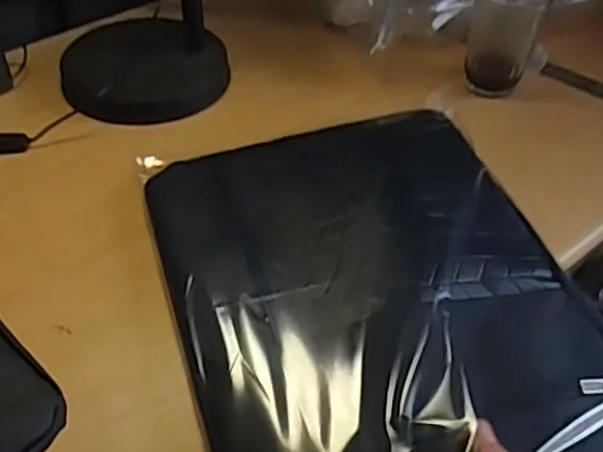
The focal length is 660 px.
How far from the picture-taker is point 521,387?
14.97 inches

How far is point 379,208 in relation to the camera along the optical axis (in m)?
0.517

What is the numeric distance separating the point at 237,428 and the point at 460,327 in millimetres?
152

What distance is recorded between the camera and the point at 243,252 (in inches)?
19.01

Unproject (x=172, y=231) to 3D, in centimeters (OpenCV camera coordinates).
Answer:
(-10.0, 0.5, 50.6)

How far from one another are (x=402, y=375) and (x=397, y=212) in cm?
15.9

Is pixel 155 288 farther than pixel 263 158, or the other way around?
pixel 263 158

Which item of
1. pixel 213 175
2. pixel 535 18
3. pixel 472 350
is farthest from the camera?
pixel 535 18

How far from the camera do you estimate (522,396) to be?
37.3cm

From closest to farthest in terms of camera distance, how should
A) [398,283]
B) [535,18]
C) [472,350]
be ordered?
[472,350] < [398,283] < [535,18]

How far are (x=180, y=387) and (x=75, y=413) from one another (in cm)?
6.9

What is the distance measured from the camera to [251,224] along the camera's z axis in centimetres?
50.8

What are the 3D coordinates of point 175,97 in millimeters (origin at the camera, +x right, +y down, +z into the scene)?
(-124, -123, 667)

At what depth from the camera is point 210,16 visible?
81.6 cm

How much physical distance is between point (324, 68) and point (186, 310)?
0.380m

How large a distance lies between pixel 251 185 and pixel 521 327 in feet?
0.781

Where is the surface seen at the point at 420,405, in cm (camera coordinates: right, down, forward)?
(6.7, 10.2, 36.5)

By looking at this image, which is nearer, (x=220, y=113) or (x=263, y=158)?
(x=263, y=158)

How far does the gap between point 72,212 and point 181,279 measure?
13.1 cm

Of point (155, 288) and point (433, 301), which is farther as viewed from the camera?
point (155, 288)

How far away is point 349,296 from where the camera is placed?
0.443 m

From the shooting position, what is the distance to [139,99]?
0.652 meters

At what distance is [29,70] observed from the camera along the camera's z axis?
693 mm
